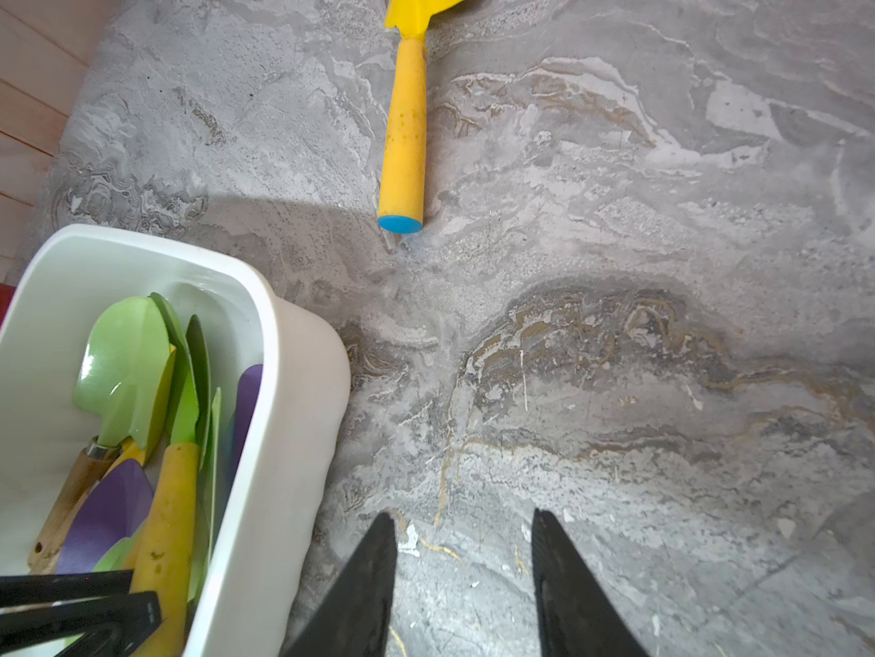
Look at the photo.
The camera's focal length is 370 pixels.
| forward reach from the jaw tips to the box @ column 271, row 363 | 2.3 in |
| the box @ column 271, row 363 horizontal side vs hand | left |
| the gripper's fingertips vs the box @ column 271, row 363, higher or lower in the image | lower |
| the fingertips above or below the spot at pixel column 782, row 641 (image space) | above |
